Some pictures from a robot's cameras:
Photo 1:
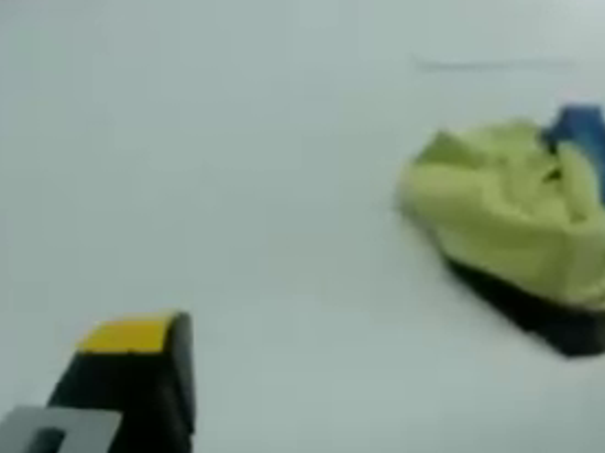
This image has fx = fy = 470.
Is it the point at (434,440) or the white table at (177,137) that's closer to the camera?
the point at (434,440)
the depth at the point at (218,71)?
606 mm
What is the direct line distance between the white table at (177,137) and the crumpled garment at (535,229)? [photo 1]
383 mm
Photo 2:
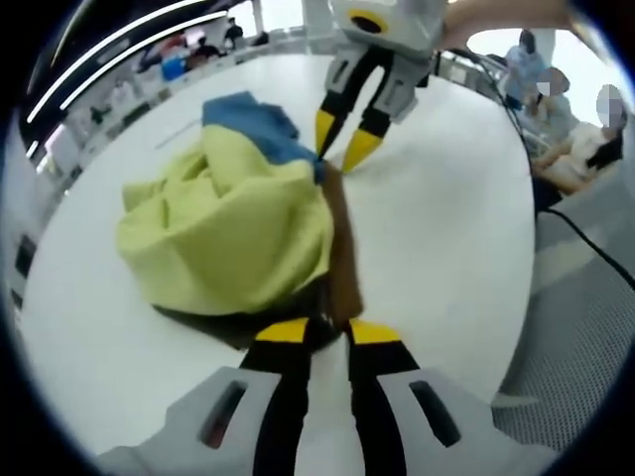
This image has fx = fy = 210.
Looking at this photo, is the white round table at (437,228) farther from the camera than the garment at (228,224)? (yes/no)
yes
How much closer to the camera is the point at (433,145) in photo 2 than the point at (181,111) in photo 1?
318 mm
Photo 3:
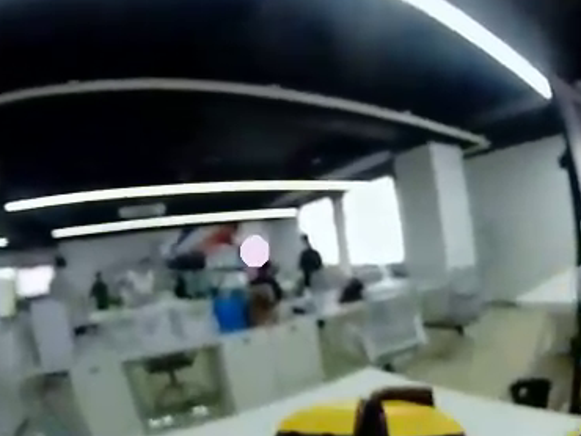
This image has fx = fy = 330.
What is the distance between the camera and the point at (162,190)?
5122 mm
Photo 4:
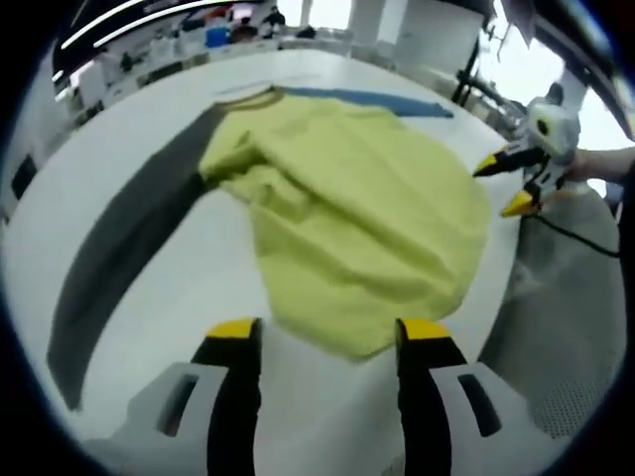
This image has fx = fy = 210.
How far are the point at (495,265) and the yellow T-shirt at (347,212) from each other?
175 mm
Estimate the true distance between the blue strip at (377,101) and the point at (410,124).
94 mm
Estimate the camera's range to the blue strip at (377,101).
368 mm
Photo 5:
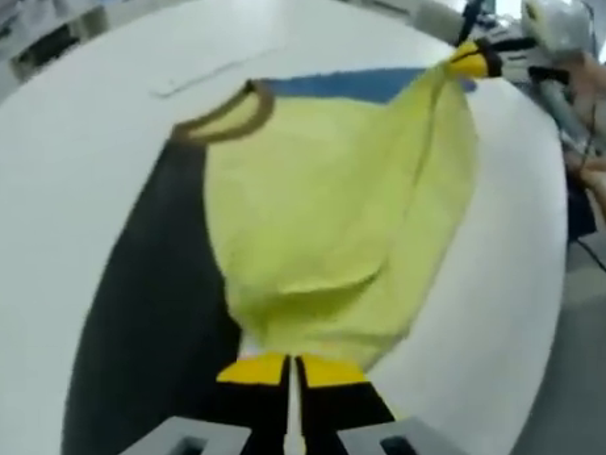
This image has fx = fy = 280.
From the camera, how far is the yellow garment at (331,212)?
240 mm
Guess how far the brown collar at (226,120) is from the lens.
295 mm
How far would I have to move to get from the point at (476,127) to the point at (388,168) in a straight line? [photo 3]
2164 mm
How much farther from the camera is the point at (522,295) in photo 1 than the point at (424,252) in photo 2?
185 mm
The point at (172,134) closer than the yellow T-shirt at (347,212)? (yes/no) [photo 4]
no
